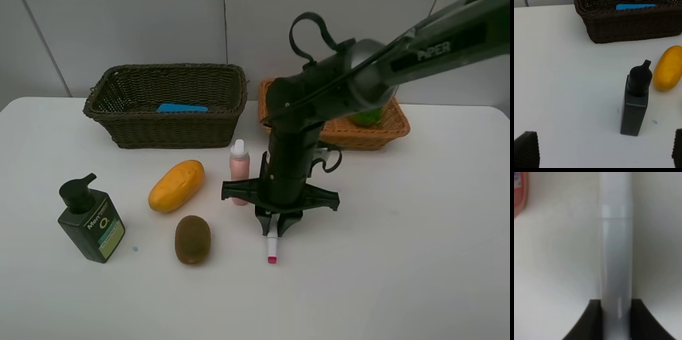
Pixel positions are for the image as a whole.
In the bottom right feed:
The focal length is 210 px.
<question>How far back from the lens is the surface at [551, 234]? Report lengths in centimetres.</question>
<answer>12.3 centimetres</answer>
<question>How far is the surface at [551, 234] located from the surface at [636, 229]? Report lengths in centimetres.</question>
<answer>4.9 centimetres</answer>
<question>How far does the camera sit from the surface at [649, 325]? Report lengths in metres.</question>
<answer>0.091 metres</answer>
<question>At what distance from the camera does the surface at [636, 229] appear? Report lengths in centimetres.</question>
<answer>11.8 centimetres</answer>
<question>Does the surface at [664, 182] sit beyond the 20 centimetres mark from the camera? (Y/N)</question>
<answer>N</answer>
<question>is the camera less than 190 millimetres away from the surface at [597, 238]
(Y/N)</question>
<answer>Y</answer>
